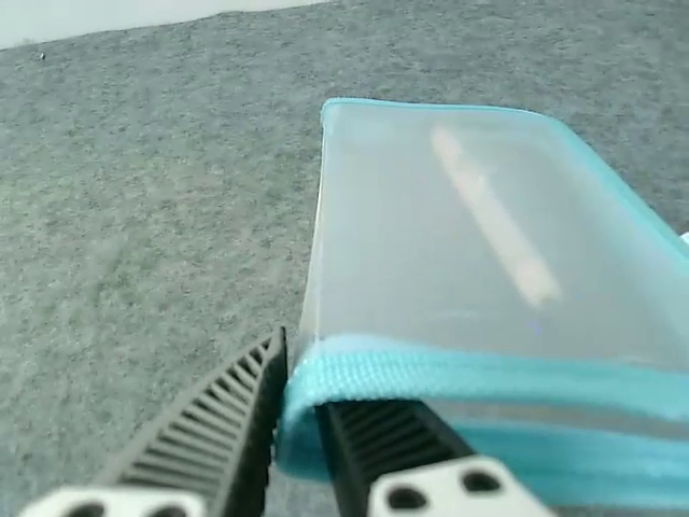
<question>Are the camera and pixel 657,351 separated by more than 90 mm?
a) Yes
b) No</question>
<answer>a) Yes</answer>
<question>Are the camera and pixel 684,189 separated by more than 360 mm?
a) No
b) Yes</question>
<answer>a) No</answer>
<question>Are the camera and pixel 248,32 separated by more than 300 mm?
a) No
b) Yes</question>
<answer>b) Yes</answer>
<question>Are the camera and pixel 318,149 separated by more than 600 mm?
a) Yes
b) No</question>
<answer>b) No</answer>
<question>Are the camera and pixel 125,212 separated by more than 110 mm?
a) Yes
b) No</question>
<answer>a) Yes</answer>
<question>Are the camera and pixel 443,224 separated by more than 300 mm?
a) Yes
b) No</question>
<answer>b) No</answer>
